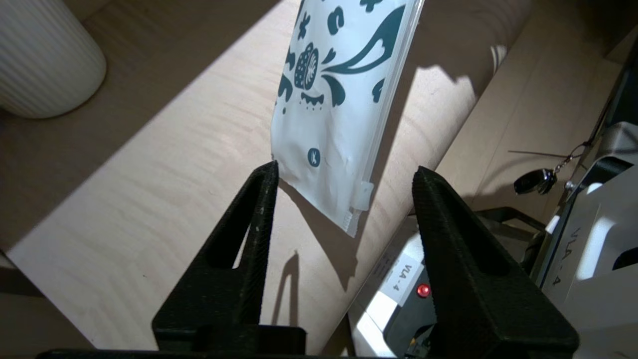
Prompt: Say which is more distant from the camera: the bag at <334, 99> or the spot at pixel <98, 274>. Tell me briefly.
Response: the spot at pixel <98, 274>

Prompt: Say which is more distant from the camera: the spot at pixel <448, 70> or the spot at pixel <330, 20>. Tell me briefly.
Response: the spot at pixel <448, 70>

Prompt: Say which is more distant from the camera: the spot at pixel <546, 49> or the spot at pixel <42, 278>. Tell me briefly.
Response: the spot at pixel <546, 49>

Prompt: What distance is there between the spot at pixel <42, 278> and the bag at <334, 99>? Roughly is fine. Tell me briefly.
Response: Approximately 223 mm.

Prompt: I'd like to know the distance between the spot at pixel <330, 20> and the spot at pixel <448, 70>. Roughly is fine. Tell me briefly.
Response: About 168 mm.

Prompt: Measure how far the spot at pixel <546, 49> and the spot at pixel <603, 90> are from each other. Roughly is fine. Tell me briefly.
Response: My estimate is 224 mm.

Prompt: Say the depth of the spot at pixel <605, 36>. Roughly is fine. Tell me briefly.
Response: Estimated at 1122 mm.

